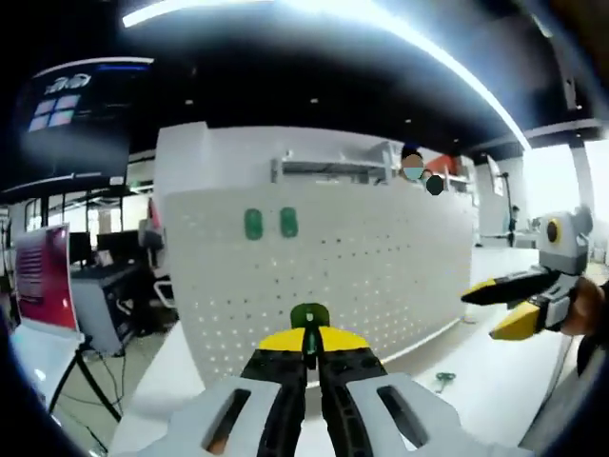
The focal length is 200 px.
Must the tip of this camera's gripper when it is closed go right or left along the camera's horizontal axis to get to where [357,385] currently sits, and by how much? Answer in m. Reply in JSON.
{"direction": "right", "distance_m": 0.019}

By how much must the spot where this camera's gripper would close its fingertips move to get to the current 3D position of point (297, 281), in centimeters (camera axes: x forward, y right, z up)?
(17.8, -1.4, -2.3)

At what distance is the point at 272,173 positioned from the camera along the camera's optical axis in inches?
106.42

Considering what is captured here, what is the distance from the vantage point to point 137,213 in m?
2.50

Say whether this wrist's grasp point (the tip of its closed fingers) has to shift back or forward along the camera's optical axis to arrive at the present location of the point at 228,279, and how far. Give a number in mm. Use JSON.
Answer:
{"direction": "forward", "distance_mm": 149}

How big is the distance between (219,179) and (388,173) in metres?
2.34

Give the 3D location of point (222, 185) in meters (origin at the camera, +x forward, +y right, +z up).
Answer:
(2.520, -1.169, 0.646)

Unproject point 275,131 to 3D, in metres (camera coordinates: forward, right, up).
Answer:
(2.690, -0.484, 1.483)

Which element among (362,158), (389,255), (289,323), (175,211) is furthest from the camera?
(362,158)

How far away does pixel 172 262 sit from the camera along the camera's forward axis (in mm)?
248

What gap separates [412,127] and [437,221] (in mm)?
3342

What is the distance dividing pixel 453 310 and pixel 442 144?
4.21 metres

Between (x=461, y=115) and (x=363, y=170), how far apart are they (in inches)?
85.79

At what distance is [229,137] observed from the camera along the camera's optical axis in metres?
2.52

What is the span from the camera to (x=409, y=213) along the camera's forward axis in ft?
1.20

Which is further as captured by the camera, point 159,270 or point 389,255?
point 159,270

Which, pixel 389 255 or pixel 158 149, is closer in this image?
pixel 389 255

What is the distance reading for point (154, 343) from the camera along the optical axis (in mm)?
1322

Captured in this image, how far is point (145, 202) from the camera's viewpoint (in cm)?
253.9

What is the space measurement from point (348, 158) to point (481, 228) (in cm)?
367.6

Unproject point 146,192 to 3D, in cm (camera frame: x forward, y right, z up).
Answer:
(254.1, -272.5, 67.2)

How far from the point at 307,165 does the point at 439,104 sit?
2.32 m

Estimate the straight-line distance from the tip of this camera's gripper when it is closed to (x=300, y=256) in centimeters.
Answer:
17.9

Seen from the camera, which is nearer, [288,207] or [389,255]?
[288,207]

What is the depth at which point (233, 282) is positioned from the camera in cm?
27.5

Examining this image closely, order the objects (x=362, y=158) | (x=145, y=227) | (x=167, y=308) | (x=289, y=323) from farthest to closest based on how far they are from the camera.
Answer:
1. (x=362, y=158)
2. (x=145, y=227)
3. (x=167, y=308)
4. (x=289, y=323)

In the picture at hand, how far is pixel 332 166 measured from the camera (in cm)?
251.3
